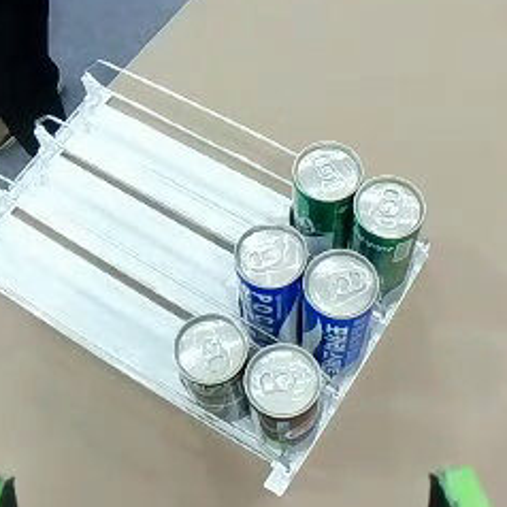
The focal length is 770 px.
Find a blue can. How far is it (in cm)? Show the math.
Location: (339, 280)
Edge pixels: (305, 313), (371, 313)
Size in the image = 371 − 305 = 66 px
Physical size ≈ 4.4 cm
Distance from the camera = focal length × physical size ÷ size in the image = 770 × 4.4 ÷ 66 = 51.3 cm
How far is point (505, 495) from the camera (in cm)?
57.3
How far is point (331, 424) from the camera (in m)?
0.612
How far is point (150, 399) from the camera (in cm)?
63.5
